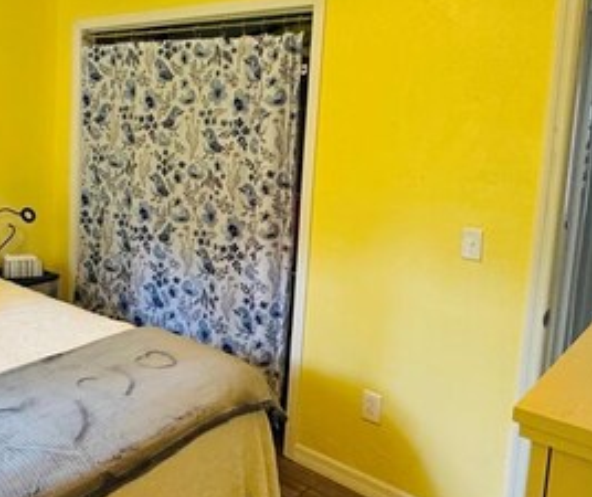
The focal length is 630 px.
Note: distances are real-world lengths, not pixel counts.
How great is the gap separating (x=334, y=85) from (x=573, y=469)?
202 centimetres

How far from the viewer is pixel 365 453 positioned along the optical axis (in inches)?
109

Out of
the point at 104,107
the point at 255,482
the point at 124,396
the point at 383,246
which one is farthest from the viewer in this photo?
the point at 104,107

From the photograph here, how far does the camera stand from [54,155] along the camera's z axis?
358 centimetres

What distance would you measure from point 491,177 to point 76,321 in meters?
1.64

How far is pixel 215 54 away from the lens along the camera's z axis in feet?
9.23

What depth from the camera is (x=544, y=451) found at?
81 cm

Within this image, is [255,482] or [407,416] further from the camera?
[407,416]

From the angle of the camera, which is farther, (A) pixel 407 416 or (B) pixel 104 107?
(B) pixel 104 107

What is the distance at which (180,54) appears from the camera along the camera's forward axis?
9.58ft

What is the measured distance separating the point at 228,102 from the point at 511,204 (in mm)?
1267

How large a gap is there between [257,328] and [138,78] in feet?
4.57

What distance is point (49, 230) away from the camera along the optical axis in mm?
3670

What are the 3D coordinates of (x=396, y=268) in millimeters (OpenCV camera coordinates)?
(367, 61, 2568)

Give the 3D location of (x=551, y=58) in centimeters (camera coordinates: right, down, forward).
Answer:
(81, -63, 216)

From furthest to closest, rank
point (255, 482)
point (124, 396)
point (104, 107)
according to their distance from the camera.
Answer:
point (104, 107)
point (255, 482)
point (124, 396)

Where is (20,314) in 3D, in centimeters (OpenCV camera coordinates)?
(-112, 26, 246)

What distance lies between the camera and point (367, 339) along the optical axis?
2.69 metres

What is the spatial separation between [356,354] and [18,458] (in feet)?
5.03

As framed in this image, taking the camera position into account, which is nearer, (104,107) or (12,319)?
(12,319)

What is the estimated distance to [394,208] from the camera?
2.53 meters

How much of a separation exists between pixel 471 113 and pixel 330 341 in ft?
3.59

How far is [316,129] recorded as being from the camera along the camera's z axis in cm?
264
